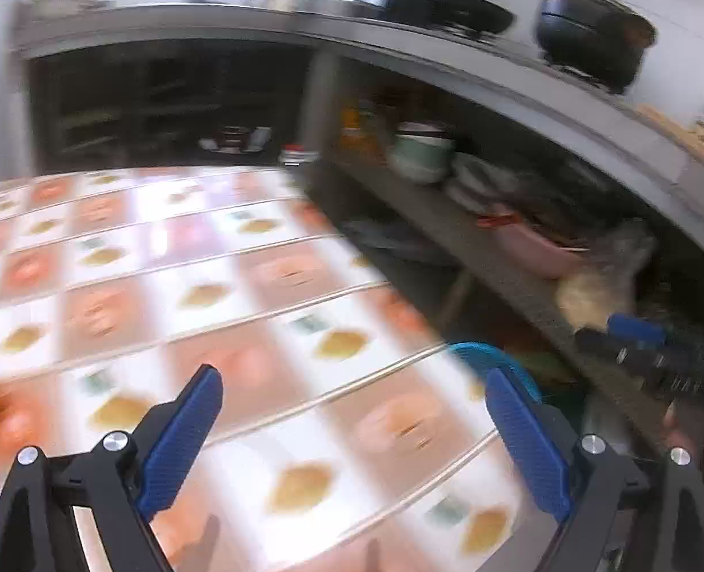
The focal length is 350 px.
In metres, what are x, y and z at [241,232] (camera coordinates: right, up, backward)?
(-0.133, 0.064, -0.405)

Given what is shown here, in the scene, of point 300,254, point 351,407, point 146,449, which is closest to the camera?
point 146,449

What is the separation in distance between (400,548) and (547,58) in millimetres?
944

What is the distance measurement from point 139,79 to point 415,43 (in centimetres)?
104.5

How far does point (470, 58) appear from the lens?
52.7 cm

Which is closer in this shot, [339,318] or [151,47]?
[339,318]

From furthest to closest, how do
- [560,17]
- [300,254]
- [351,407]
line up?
[560,17] → [300,254] → [351,407]

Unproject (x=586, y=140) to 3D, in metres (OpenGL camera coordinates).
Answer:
(0.376, 0.230, -0.435)

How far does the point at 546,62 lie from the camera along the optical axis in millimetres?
628

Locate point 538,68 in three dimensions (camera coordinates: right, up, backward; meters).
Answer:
(0.306, 0.353, -0.435)

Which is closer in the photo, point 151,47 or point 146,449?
point 146,449

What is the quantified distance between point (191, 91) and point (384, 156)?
84.0 cm

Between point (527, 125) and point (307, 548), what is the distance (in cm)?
66.4

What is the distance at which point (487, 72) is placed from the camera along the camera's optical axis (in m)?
0.51

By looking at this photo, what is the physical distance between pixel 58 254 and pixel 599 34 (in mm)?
960

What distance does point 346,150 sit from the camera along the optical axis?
104.7 cm

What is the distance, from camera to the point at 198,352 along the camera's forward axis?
0.875 feet

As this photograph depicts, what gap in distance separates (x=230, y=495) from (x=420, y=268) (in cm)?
113.2

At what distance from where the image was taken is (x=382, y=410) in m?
0.26

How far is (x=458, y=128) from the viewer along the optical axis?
1191 millimetres

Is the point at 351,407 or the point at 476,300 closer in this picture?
the point at 351,407

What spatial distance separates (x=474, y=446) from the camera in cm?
24.8

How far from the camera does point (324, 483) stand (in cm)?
20.9
